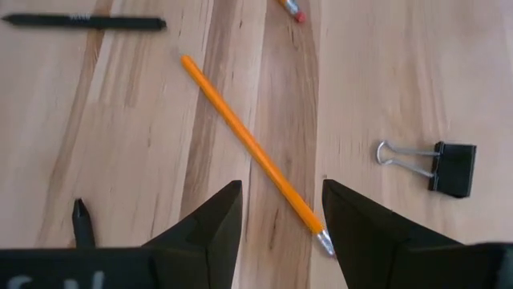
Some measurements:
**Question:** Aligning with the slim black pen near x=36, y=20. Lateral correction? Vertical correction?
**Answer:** 19.5 cm left; 7.7 cm up

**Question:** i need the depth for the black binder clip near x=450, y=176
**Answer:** About 15.8 cm

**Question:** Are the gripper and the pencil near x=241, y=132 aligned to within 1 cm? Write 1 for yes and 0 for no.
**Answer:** 0

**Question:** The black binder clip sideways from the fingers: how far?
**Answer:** 10.6 cm right

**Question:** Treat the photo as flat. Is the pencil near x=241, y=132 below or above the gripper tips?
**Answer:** Above

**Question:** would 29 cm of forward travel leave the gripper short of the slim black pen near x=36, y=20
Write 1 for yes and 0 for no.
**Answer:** 0

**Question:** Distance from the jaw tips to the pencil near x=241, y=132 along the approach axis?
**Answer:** About 7.4 cm

